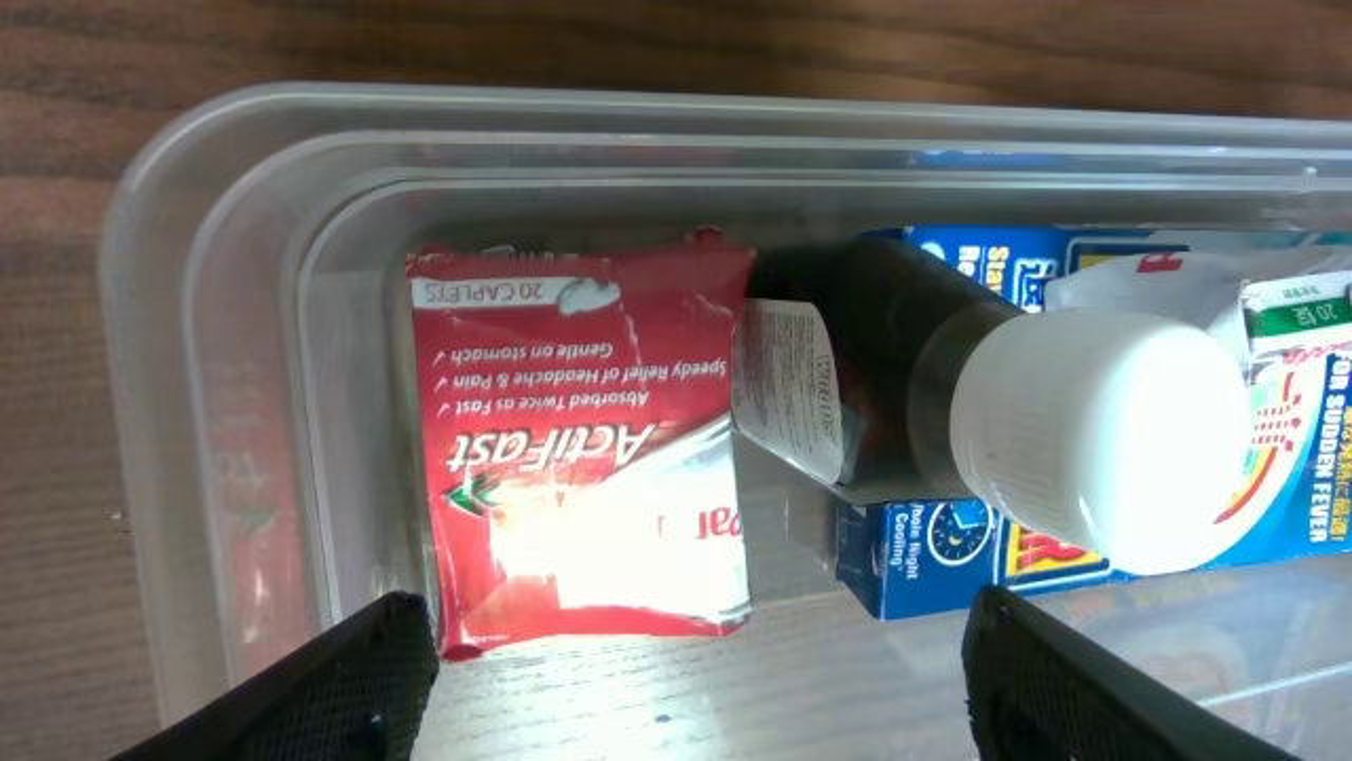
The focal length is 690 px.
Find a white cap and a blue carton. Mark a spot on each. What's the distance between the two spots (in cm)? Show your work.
White cap: pixel (1101, 398), depth ≈ 7.9 cm
Blue carton: pixel (922, 548), depth ≈ 17.9 cm
Offset across the image ≈ 4.4 cm
Depth offset = 17.9 − 7.9 = 10.0 cm
Total distance = √(offset across the image² + depth offset²) = √(4.4² + 10.0²) = 10.9 cm
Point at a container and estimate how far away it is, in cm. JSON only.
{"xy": [284, 191], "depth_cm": 15.1}
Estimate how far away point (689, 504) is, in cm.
14.5
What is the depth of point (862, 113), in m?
0.177
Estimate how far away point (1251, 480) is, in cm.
20.8
